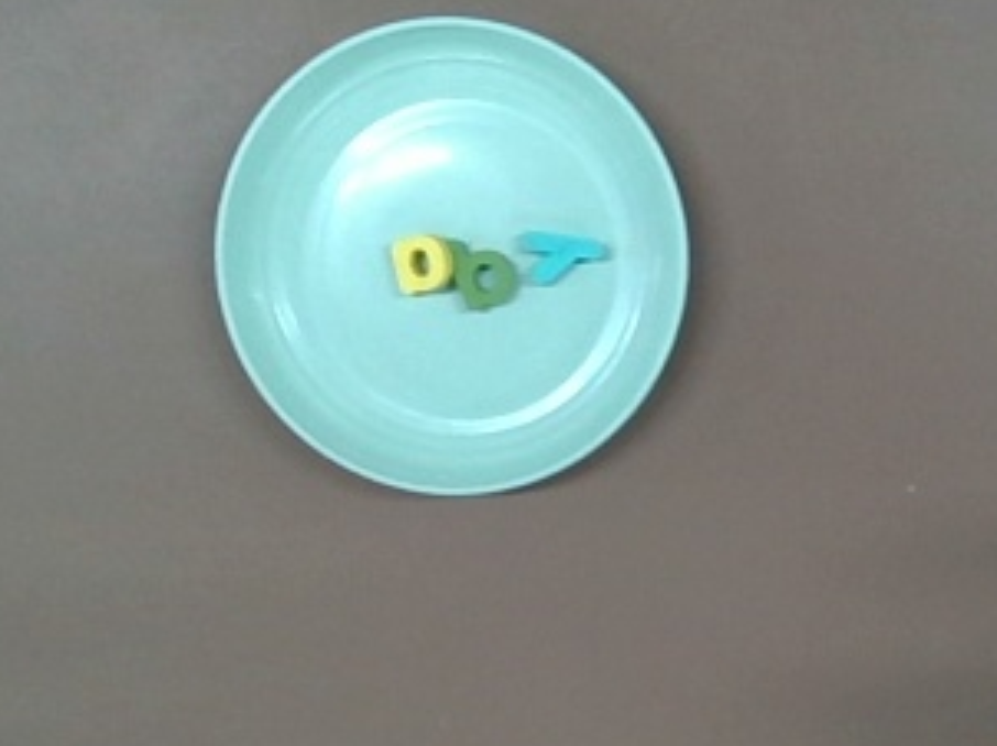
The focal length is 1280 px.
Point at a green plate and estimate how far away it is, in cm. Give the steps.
Pixel: (450, 113)
Opposite edges: (282, 87), (623, 428)
Size in pixels = sqrt((623 - 282)^2 + (428 - 87)^2) = 482 px
True size: about 20.2 cm
Distance from the camera = focal length * true size / size in pixels = 1280 * 20.2 / 482 = 53.6 cm
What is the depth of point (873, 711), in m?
0.592
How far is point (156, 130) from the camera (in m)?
0.556
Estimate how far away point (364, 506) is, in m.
0.582
